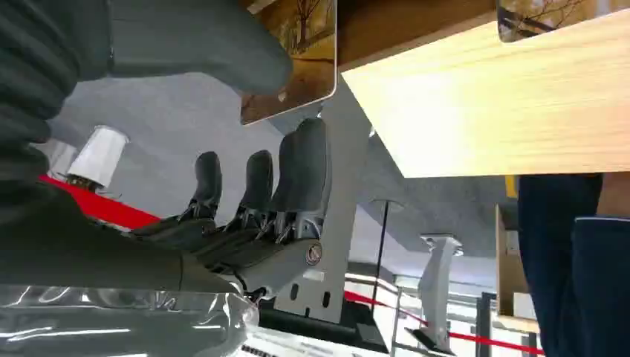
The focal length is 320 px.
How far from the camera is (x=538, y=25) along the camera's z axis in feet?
0.227

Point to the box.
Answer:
(475, 97)

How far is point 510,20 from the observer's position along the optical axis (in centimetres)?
7.2

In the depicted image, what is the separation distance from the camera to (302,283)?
966 mm

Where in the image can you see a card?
(308,44)
